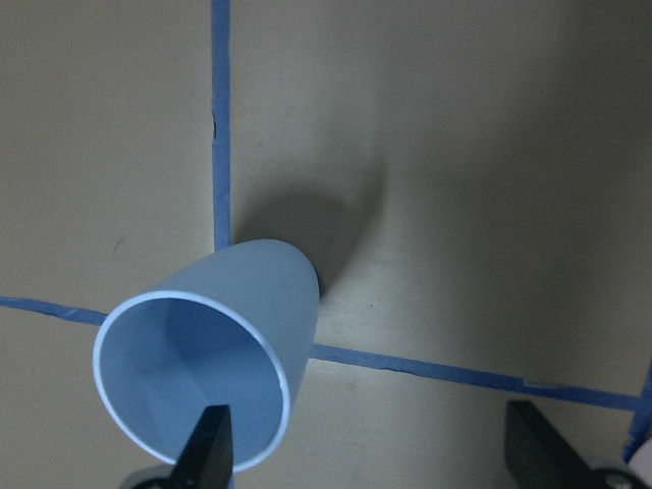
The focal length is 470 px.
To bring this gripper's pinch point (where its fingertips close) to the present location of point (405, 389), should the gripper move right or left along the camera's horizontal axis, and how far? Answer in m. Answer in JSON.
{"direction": "right", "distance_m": 0.033}

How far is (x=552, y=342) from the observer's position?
253 millimetres

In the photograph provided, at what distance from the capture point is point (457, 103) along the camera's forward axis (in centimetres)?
22.8

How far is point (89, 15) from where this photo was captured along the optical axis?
0.251 metres

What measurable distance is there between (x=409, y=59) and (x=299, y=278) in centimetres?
11.8

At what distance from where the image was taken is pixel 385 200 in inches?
9.78

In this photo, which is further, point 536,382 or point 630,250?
point 536,382

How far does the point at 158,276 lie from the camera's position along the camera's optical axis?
29.0 centimetres

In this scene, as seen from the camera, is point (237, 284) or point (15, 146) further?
point (15, 146)

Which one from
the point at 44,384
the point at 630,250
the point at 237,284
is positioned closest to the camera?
the point at 237,284

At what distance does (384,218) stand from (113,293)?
0.588 feet

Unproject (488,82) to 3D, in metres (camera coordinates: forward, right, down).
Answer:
(0.223, 0.075, -0.078)

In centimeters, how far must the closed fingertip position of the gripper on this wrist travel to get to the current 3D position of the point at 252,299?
6.0

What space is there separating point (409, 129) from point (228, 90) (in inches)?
3.79

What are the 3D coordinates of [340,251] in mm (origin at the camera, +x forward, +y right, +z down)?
(262, 7, 3)

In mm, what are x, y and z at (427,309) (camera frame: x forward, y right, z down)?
(262, 55, 35)

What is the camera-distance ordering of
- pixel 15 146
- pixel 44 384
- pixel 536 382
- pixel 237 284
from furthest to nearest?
pixel 44 384, pixel 15 146, pixel 536 382, pixel 237 284

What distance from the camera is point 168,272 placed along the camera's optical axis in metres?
0.288

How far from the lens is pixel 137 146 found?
26.7 cm

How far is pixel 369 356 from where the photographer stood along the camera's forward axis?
0.277 m

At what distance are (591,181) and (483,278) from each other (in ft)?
0.228

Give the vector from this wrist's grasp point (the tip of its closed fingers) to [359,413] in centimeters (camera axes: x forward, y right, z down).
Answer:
(13.0, 0.6, 4.5)

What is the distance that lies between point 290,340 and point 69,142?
189mm

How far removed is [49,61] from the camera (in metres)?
0.262

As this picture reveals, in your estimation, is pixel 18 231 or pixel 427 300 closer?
pixel 427 300

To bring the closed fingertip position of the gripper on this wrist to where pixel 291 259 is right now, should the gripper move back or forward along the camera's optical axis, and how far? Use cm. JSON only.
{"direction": "forward", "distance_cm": 8.2}

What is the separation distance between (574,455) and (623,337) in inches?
6.38
